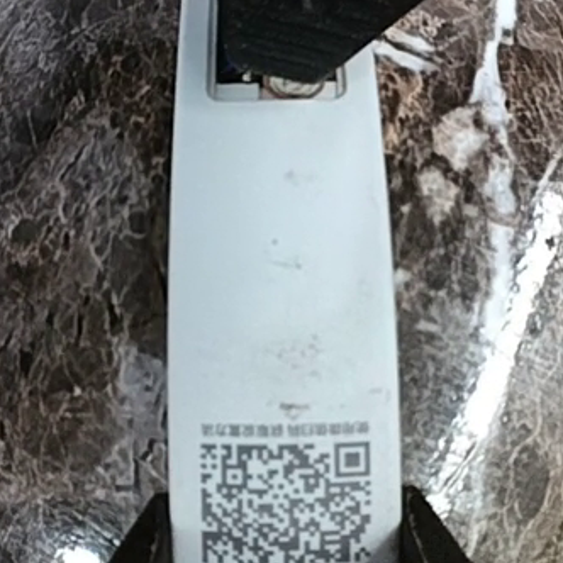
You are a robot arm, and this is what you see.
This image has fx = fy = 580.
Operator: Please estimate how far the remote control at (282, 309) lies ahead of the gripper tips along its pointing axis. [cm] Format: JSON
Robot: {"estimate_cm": 1.0}
